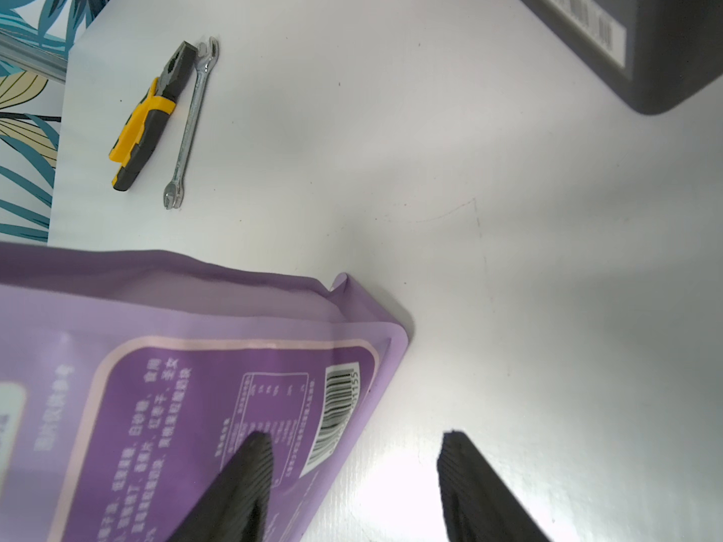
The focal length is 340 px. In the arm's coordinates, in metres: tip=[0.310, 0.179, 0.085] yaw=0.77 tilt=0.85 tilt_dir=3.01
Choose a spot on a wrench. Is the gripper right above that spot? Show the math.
Wrench: at (191, 126)
Going straight down, the gripper lands at: (450, 399)
Error right in the image: about -0.234 m
Error up in the image: about 0.195 m
Image right, in the arm's axes = (cos(yaw), sin(yaw)) = (cos(0.77), sin(0.77)) = (0.718, 0.696)
Image up, in the arm's axes = (-sin(yaw), cos(yaw)) = (-0.696, 0.718)
Move = error right * image right + error up * image up = -0.234 * (0.718, 0.696) + 0.195 * (-0.696, 0.718) = (-0.304, -0.023) m
New position = tip + move = (0.310, 0.179) + (-0.304, -0.023) = (0.006, 0.156) m
Length of the move = sqrt((-0.304)^2 + (-0.023)^2) = 0.305 m
Lined up (within 0.02 m)? 0.305 >= 0.02, so no
